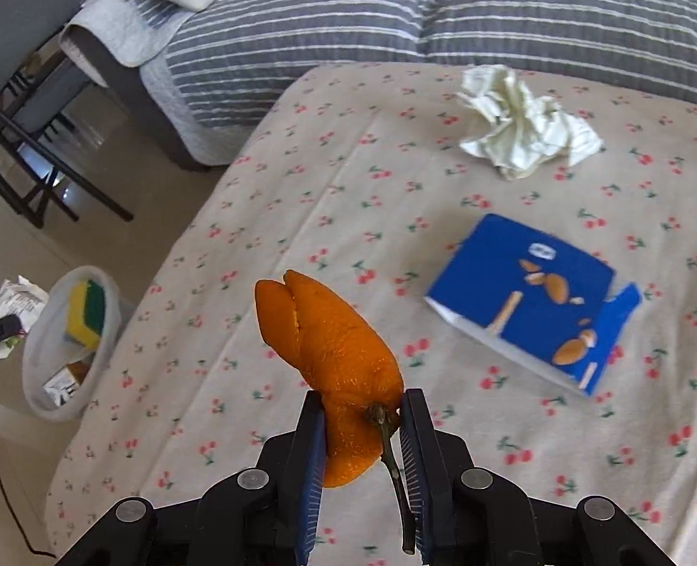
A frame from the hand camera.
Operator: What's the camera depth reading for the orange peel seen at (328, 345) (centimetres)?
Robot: 10.7 cm
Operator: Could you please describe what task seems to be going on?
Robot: The gripper seems to be clearing rubbish from the cloth-covered surface, starting with a piece of orange peel.
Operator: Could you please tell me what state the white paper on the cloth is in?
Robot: The white paper is crumpled up.
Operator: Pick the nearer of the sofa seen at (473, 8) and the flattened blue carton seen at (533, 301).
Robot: The flattened blue carton
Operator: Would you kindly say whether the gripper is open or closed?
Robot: Closed on the orange peel
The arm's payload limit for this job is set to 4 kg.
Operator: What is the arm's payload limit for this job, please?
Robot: 4 kg
